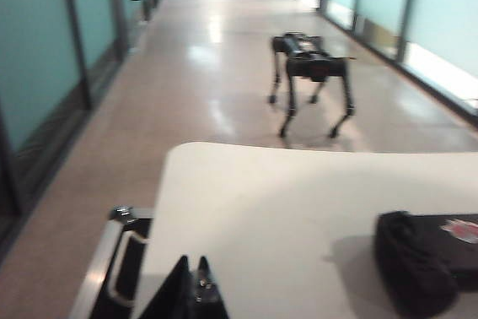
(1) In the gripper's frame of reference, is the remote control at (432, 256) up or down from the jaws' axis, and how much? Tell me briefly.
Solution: Shift 210 millimeters down.
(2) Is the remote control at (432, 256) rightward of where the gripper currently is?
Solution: yep
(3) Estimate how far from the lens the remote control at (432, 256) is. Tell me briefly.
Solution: It's 361 millimeters away.
